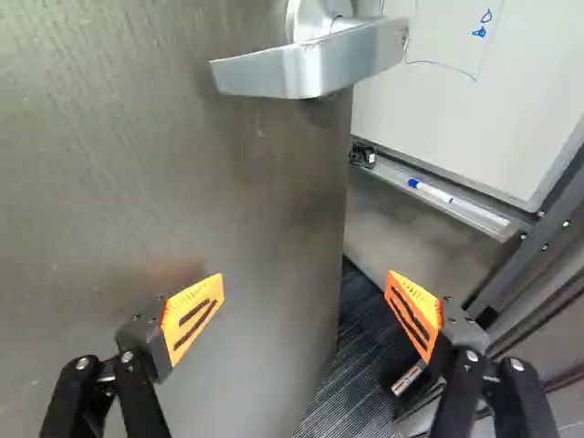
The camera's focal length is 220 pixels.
how far the spot at pixel <499, 104> from the spot at pixel <406, 169>
In centimeters, please. Number only.

24.5

Tell me the distance from the viewpoint to the silver lever handle located at <306, 66>. In centimeters, please. Number only.

12.2

Please identify which of the spot at pixel <457, 140> and the spot at pixel <406, 169> is nearest the camera.

spot at pixel <457, 140>

How far into the scene is the spot at pixel <200, 17>, counting from the camera, in centimeters? Number only.

12.9

Checking: how far is the whiteboard located at <466, 82> from my camera right now, in centimeters? Number only.

42.8

Next: the spot at pixel <499, 104> or the spot at pixel <399, 297>, which is closer to the camera?

spot at pixel <399, 297>

Is the spot at pixel <227, 64> located more distant from the camera compared to the spot at pixel <519, 86>? Reply YES or NO.

NO

